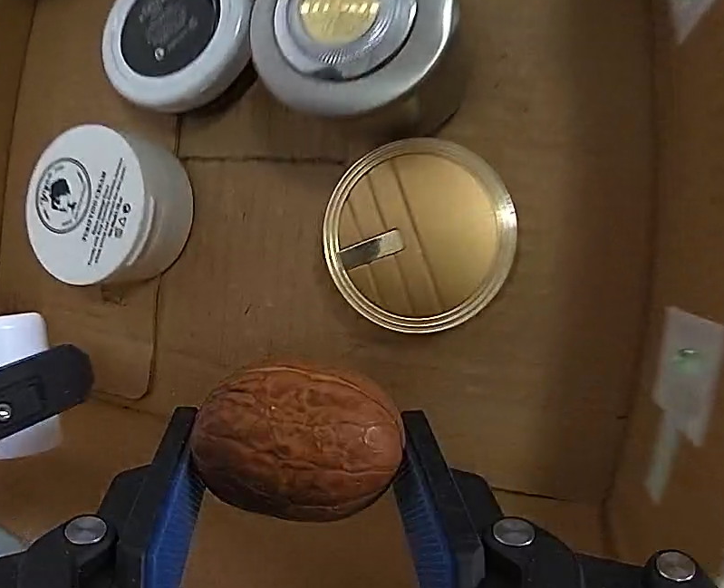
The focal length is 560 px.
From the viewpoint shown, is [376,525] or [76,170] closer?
[376,525]

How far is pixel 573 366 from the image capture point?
19.1cm

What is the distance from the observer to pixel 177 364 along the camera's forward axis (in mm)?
239

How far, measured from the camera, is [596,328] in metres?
0.19

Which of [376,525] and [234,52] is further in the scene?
[234,52]

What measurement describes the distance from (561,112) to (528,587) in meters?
0.17

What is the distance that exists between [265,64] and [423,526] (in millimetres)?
140

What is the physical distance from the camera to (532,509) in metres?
0.19

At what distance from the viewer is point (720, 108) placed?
0.12 metres

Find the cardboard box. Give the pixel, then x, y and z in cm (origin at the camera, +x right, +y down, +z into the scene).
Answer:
(710, 45), at (9.7, -6.5, 11.9)

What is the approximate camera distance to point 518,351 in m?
0.20

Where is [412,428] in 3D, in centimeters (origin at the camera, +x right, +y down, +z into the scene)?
(1.1, 2.7, 11.0)

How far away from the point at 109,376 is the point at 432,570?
21.5 centimetres

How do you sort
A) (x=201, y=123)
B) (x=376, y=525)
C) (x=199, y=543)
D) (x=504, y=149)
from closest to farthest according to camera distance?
(x=199, y=543) < (x=376, y=525) < (x=504, y=149) < (x=201, y=123)

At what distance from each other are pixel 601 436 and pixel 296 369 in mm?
138

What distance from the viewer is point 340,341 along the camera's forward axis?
8.53 inches

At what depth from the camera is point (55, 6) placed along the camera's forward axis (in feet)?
0.83

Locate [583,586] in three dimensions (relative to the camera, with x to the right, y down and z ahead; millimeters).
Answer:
(31, 40, 65)
